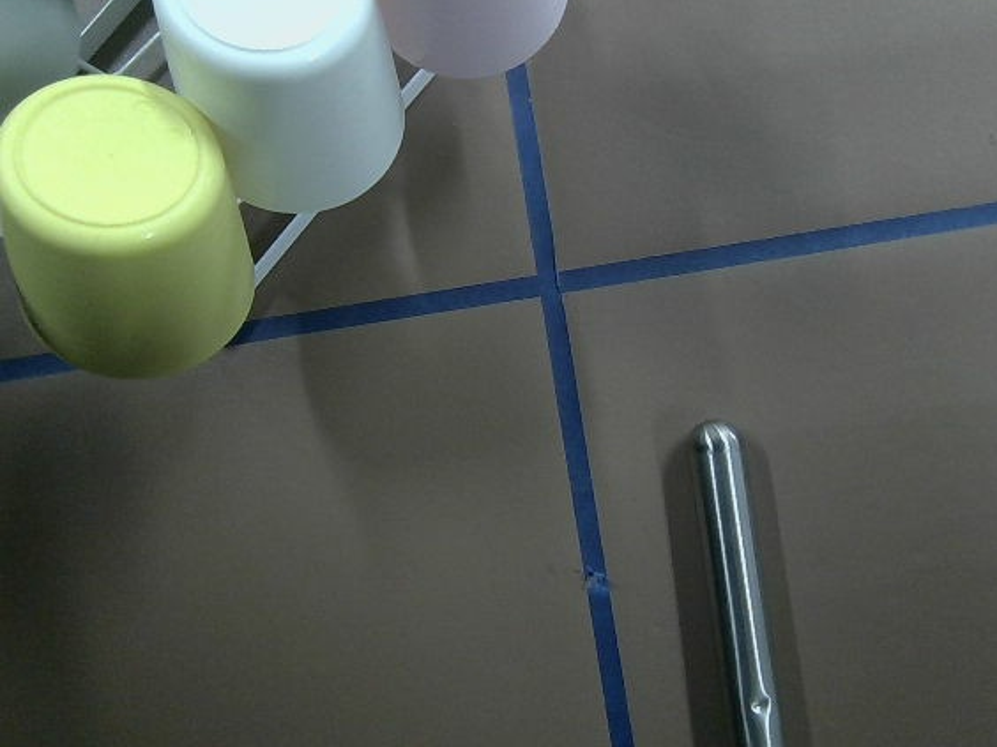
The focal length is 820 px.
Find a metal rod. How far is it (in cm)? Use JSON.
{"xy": [716, 442], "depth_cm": 34.9}
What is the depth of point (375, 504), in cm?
36.8
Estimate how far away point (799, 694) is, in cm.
36.3
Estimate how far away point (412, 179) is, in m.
0.370
